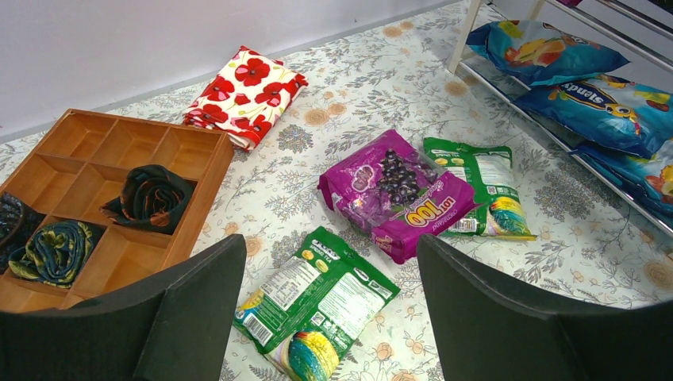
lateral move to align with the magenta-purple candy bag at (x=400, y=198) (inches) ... right by 3
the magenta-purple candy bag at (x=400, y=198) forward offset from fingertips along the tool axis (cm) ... 19
